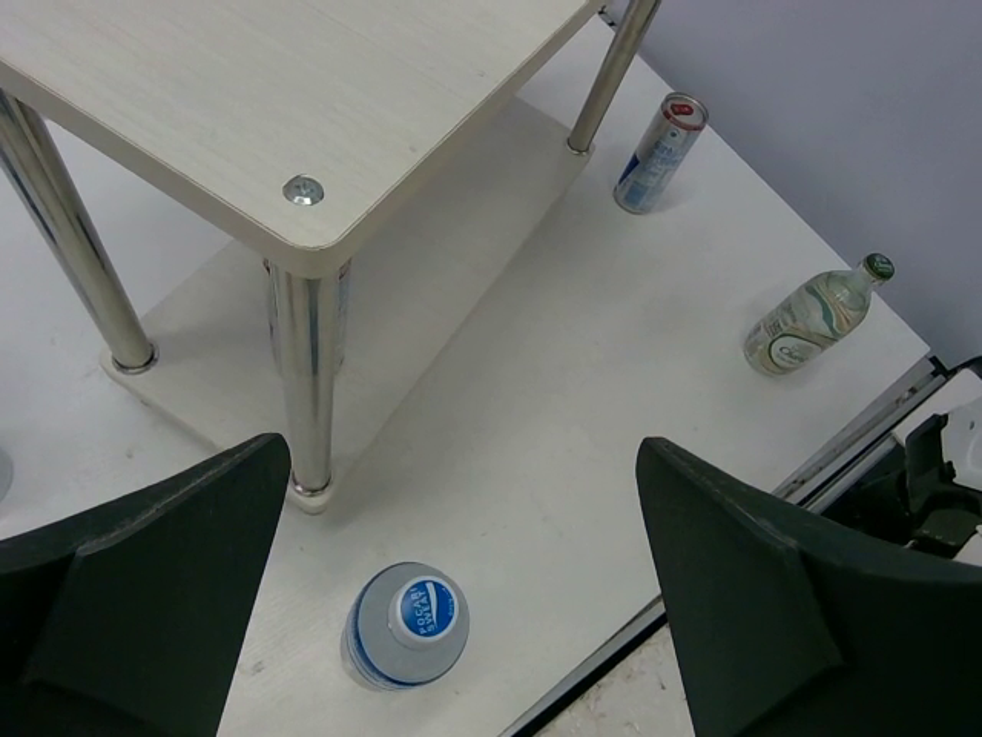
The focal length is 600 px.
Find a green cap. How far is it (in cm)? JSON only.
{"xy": [878, 264], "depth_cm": 52.0}
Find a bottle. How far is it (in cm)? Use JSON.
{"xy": [823, 310], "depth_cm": 56.1}
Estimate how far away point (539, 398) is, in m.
0.571
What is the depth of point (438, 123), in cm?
20.9
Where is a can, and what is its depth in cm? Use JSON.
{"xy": [680, 122], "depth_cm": 61.1}
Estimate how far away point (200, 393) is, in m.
0.431
